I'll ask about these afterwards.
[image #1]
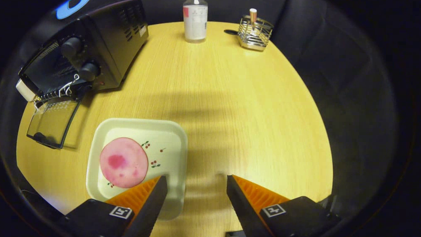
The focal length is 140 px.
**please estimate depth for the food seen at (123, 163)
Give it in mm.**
158 mm

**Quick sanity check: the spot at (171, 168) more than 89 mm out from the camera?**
yep

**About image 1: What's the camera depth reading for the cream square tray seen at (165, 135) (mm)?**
190 mm

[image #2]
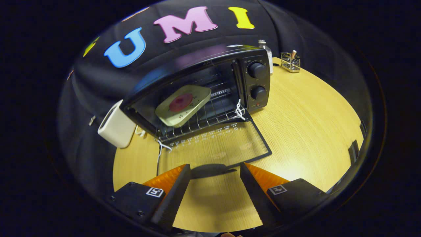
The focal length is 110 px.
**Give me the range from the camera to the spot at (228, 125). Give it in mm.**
295 mm

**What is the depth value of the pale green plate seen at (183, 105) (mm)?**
283 mm

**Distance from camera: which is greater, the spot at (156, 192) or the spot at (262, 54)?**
the spot at (262, 54)

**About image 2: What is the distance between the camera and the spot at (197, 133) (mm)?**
310 mm

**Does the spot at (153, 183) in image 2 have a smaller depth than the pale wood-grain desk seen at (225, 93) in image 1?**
yep

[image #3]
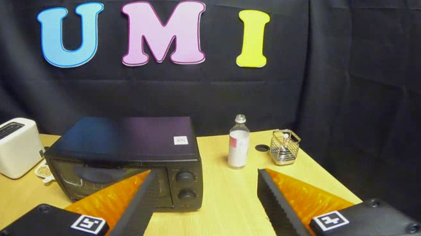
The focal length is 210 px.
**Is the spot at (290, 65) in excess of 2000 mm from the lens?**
nope

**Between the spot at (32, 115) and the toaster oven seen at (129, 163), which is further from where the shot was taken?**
the spot at (32, 115)

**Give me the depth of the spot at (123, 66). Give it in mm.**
828 mm

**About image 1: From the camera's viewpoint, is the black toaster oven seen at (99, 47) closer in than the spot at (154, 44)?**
yep

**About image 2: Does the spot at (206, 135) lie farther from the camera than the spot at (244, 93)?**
yep

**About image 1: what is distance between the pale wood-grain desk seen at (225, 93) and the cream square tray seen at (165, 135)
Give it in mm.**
130 mm

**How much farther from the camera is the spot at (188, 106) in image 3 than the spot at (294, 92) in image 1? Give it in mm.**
713 mm

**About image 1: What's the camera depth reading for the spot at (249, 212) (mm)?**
72 mm

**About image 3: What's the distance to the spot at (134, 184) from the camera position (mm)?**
129 mm

